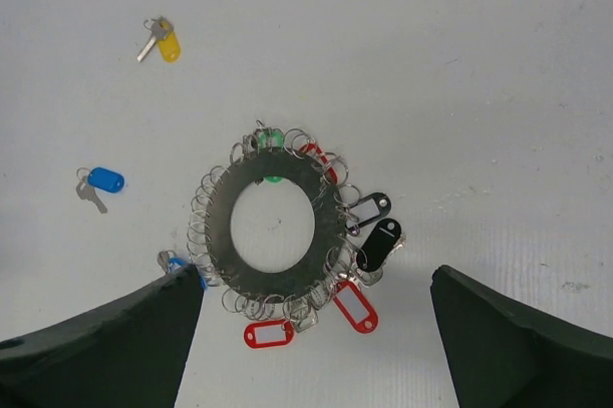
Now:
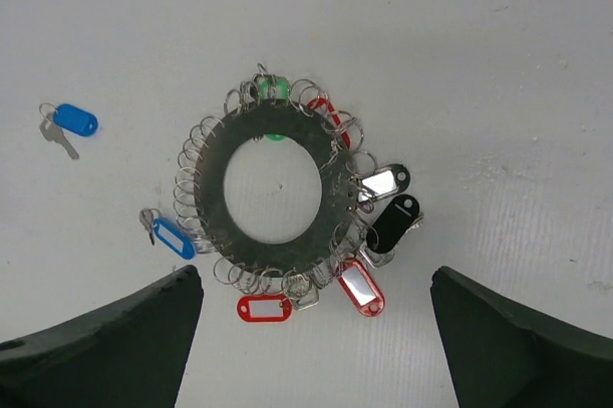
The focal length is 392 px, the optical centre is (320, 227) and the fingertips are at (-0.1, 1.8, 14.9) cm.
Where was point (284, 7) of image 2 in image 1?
[277, 75]
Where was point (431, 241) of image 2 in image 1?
[415, 258]
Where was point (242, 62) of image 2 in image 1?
[244, 122]
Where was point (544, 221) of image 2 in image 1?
[512, 231]
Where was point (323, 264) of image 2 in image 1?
[320, 286]
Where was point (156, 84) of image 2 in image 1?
[173, 144]
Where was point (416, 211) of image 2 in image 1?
[399, 232]
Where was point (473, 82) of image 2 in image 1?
[435, 119]
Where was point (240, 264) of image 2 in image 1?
[245, 293]
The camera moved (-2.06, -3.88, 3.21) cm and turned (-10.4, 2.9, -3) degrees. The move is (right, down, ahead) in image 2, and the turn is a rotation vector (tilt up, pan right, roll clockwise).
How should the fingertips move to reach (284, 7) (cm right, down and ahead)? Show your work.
Match in image 1: (277, 75)
Lens distortion: small
Corrected for the turn = (277, 75) rotated by (10.4, -2.9, 3) degrees = (263, -18)
Parallax in y = -18 − 7 = -25 px
Pixels from centre = -18 − 227 = -245 px
Depth = (focal length × move down − pixels from centre × move ahead) / parallax = (392 × (-3.88) − (-245) × 3.21) / (-25) = (-1520.96 − (-786.45)) / (-25) = -734.51 / (-25) = 29.4 cm
Right of the camera ≈ -2.7 cm
Down from the camera ≈ -16.7 cm
Offset = (right, down, depth) − fingertips = (-2.7, -16.7, 29.4) − (-0.1, 1.8, 14.9) = (-2.6, -18.5, 14.5) cm
If I closed now, would that point be between the fingertips? no
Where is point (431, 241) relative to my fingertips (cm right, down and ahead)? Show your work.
Match in image 1: (415, 258)
Lens distortion: small
Corrected for the turn = (415, 258) rotated by (10.4, -2.9, 3) degrees = (394, 191)
Parallax in y = 191 − 241 = -50 px
Pixels from centre = 191 − 227 = -36 px
Depth = (focal length × move down − pixels from centre × move ahead) / parallax = (392 × (-3.88) − (-36) × 3.21) / (-50) = (-1520.96 − (-115.56)) / (-50) = -1405.4 / (-50) = 28.1 cm
Right of the camera = (x − centre x) × depth / focal length = (431 − 320) × 28.1 / 392 = 8.0 cm
Down from the camera = (y − centre y) × depth / focal length = (241 − 227) × 28.1 / 392 = 1.0 cm
Offset = (right, down, depth) − fingertips = (8.0, 1.0, 28.1) − (-0.1, 1.8, 14.9) = (8.1, -0.8, 13.2) cm
If I closed now, would that point be between the fingertips? no
